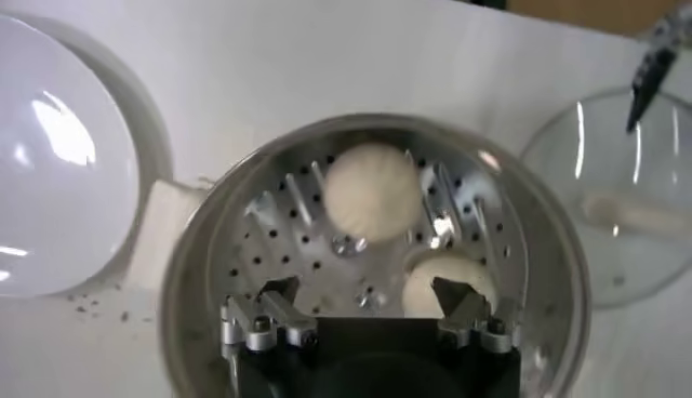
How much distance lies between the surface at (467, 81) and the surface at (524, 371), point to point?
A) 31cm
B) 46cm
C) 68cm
A
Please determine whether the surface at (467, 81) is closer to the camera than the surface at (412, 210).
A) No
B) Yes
A
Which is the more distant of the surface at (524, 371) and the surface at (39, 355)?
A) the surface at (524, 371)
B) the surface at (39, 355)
B
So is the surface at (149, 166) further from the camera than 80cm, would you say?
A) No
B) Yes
A
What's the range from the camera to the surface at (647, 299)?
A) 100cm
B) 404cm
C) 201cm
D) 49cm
D
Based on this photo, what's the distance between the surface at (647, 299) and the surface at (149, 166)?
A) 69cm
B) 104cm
A
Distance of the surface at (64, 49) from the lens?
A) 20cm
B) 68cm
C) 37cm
C
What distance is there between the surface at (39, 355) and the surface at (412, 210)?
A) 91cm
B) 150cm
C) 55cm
C
